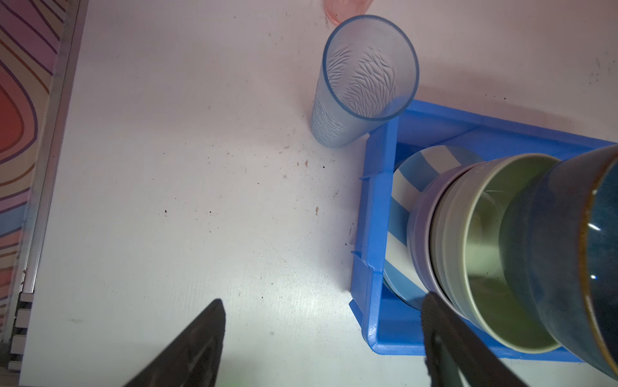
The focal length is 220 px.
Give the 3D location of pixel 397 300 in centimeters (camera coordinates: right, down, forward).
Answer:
(12.2, 14.6, 30.4)

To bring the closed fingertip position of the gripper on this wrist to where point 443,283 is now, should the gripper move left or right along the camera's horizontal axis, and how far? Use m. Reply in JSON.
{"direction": "right", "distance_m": 0.116}

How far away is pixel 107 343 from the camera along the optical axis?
0.871 feet

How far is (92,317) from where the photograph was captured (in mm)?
264

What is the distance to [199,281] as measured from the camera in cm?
28.2

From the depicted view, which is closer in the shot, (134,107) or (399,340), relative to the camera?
(399,340)

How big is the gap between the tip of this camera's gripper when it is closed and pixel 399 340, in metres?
0.181

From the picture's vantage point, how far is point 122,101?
277 millimetres

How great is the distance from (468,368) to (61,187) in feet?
1.338

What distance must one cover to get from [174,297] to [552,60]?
69.1cm

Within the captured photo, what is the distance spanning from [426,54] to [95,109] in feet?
1.547

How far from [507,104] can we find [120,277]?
2.024 ft

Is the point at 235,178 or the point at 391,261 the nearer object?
the point at 391,261

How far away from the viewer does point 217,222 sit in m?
0.288

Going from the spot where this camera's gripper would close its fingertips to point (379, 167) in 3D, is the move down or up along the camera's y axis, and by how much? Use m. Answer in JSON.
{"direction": "up", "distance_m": 0.072}

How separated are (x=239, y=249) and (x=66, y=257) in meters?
0.204

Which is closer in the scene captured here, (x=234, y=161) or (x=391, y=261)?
(x=391, y=261)

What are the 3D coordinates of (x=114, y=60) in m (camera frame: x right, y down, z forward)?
(-0.252, -0.154, 0.277)

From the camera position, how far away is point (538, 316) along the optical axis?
0.519 ft

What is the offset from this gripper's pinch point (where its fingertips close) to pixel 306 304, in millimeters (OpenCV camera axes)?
(-5, 98, 206)

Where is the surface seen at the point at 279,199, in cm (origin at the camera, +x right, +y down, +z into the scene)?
(-4.3, 1.3, 30.0)

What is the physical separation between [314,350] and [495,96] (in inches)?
18.27

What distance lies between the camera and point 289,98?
307mm

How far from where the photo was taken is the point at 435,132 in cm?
26.8

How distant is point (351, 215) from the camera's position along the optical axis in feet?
1.030
